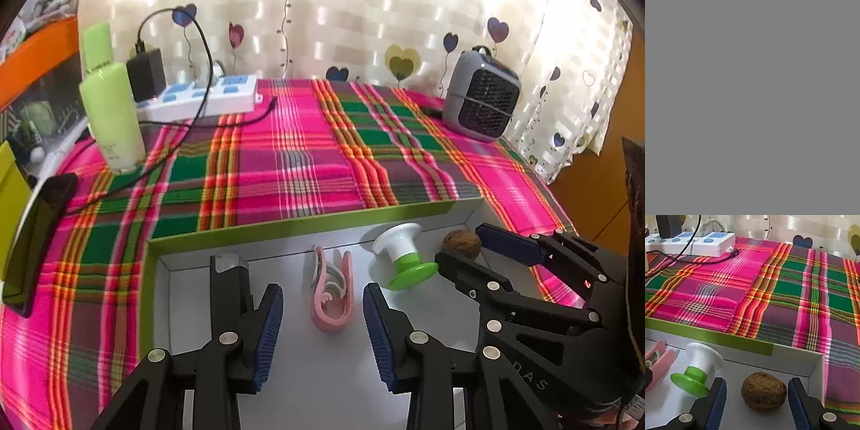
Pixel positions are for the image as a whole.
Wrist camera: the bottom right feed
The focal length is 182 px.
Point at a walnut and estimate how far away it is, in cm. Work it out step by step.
Position in the image: (764, 395)
Opposite edges: (743, 383), (784, 402)
Size in pixels = sqrt((784 - 743)^2 + (402 - 383)^2) = 45 px
True size: about 3.1 cm
Depth = focal length * true size / size in pixels = 182 * 3.1 / 45 = 12.5 cm
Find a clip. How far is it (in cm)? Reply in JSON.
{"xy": [658, 359], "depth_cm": 13.9}
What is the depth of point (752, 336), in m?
0.181
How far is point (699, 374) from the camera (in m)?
0.121
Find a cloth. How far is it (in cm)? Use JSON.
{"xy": [816, 304], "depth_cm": 21.8}
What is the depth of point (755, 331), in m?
0.184
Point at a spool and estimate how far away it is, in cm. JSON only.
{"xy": [699, 368], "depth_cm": 12.4}
